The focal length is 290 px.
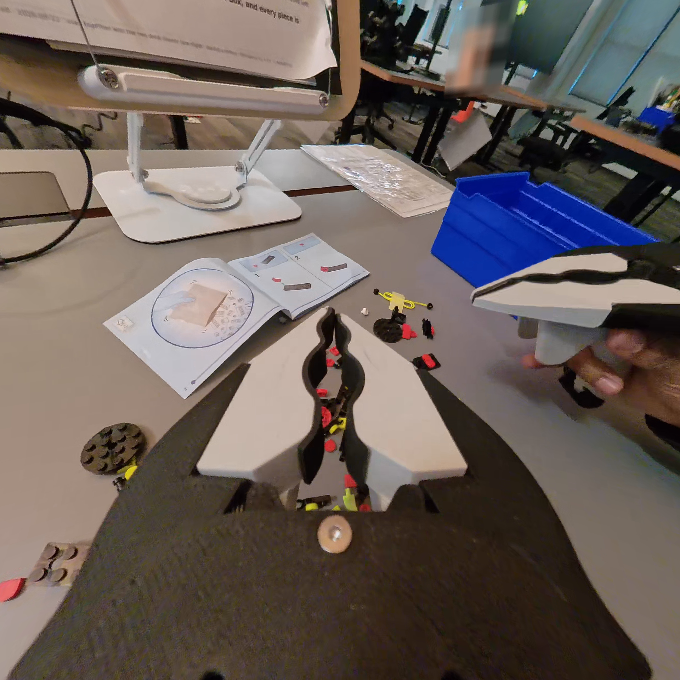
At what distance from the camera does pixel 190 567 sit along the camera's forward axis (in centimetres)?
4.6

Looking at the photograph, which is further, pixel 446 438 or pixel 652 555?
pixel 652 555

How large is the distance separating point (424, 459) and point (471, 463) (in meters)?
0.011

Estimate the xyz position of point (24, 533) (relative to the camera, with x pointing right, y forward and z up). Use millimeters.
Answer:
(-163, 147, -100)

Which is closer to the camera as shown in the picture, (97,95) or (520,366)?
(97,95)

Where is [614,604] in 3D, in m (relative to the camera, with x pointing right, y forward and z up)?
(0.180, 0.187, -0.174)

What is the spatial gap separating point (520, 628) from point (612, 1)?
25.229 ft

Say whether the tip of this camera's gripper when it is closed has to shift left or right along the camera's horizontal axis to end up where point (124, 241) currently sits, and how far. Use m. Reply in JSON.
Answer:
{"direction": "left", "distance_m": 0.228}

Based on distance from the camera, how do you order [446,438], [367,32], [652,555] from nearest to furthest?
1. [446,438]
2. [652,555]
3. [367,32]

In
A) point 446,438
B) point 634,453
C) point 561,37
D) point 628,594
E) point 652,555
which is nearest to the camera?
point 446,438

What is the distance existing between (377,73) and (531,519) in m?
2.324

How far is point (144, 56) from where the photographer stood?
0.209 m

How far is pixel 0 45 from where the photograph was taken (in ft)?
0.564

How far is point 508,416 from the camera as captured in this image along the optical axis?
0.879 feet

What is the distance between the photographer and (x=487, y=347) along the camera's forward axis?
1.066 feet

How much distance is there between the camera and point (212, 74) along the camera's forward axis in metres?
0.243

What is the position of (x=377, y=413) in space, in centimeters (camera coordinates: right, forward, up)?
(1.0, 7.9, -2.0)

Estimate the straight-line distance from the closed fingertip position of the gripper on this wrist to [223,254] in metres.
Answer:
0.232

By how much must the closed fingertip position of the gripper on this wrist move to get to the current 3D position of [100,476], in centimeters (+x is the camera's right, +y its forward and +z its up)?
(-14.3, 1.7, -9.6)

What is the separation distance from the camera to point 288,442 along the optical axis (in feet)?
0.230

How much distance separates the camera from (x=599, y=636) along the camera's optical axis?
0.042 metres

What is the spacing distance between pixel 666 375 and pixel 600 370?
0.113 feet

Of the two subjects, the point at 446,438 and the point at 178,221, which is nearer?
the point at 446,438

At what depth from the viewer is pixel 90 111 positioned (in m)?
2.072

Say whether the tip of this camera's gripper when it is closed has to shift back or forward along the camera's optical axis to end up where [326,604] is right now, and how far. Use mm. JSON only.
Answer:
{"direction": "back", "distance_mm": 110}

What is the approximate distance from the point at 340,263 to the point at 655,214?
5486mm

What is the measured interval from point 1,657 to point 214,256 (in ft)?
0.989
